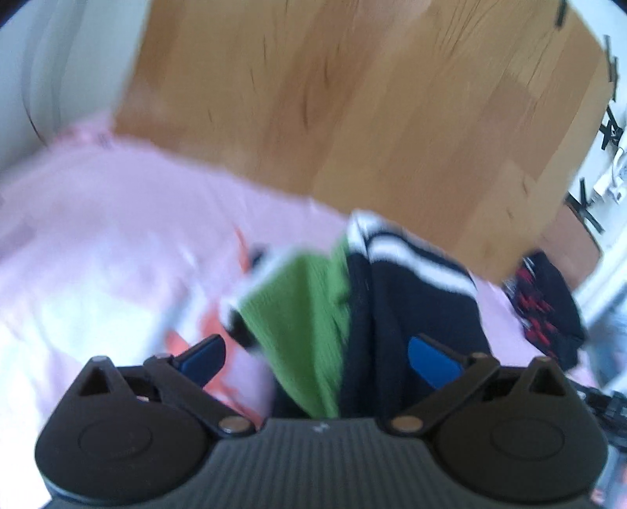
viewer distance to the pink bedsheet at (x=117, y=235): 21.6 centimetres
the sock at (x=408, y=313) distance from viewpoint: 18.2 centimetres
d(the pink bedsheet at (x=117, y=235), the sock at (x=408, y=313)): 25.1 centimetres
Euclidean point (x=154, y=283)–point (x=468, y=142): 42.9 centimetres
